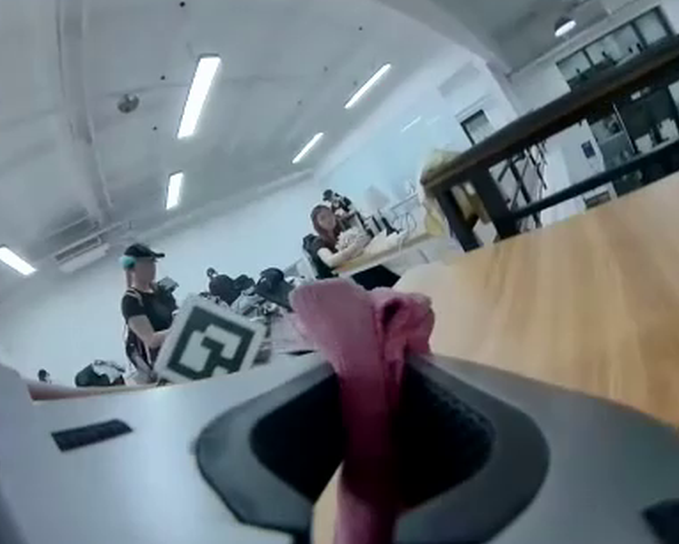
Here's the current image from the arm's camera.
From where this photo was taken, how far away is the point at (x=259, y=220)? Answer in feet. A rough figure will do. Number only.
Answer:
19
Please tell me the depth of the point at (x=208, y=178) as seen from the camera. Answer in feet. A rough figure will do. Number only.
Answer:
18
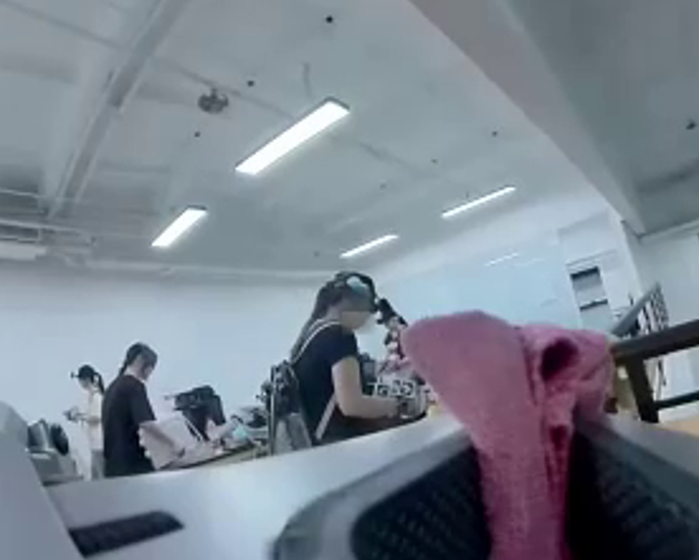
From where this photo was taken, how far away is the point at (x=497, y=54)? Answer in feet. A rough figure will do. Number only.
Answer:
4
Please tell me the depth of the point at (x=257, y=24) as seen from the camera. Answer in feet. A rough figure will do. Number only.
Answer:
9
